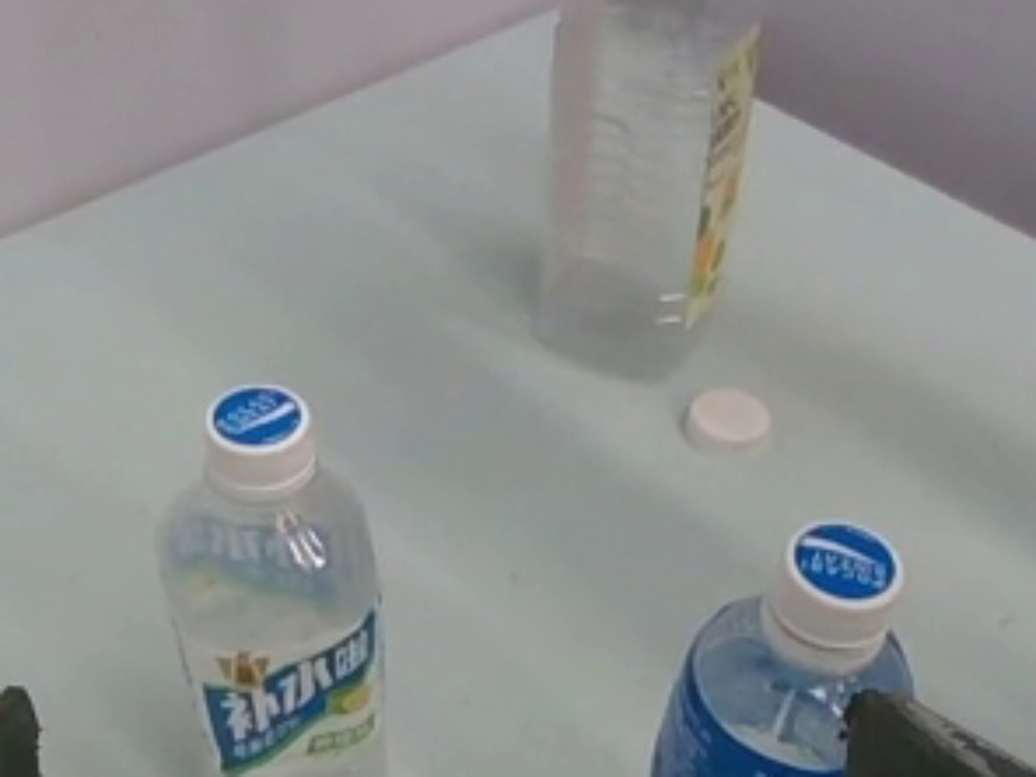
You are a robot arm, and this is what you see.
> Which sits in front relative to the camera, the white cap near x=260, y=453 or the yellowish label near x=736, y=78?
white cap
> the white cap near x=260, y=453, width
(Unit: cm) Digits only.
2.9
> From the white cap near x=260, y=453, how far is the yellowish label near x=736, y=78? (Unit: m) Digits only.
0.323
